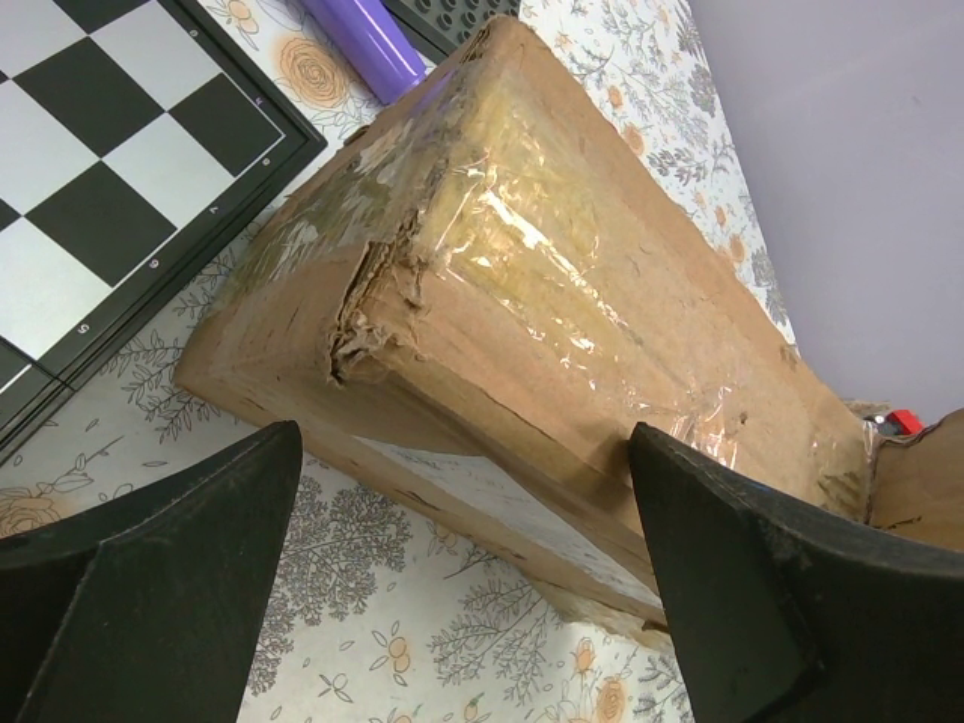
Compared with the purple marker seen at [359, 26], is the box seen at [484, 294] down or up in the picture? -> down
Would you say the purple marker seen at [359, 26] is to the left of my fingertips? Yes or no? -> yes
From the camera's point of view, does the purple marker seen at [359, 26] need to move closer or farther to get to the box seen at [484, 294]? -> closer
